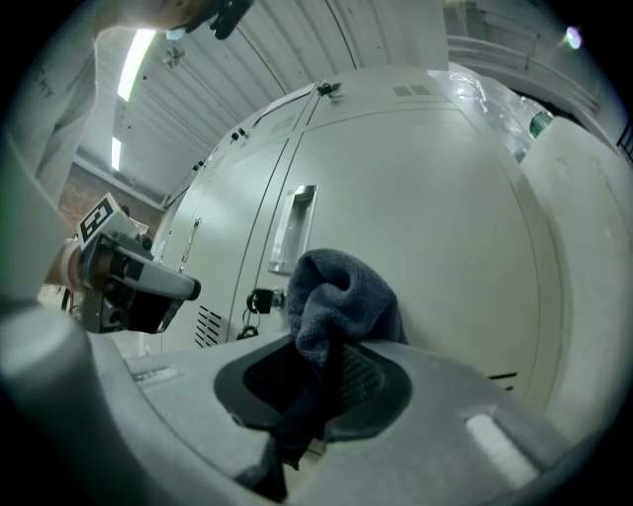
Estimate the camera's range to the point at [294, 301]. Approximately 0.095 m
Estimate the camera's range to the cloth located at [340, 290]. Approximately 0.087 m
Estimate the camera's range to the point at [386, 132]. Approximately 0.155 m
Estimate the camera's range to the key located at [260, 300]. Approximately 0.115 m
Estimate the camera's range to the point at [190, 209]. Approximately 0.383 m
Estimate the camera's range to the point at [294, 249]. Approximately 0.150 m
